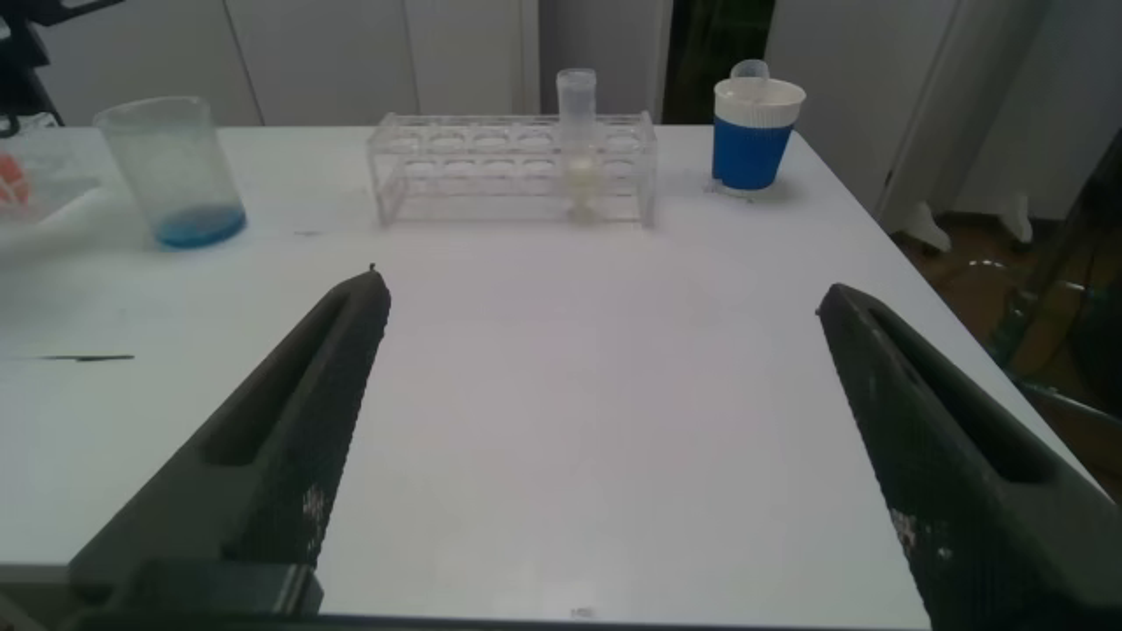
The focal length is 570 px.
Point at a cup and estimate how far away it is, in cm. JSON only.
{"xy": [158, 130], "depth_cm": 42.0}
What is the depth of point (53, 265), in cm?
45.9
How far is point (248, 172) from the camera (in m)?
0.59
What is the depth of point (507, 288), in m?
0.42
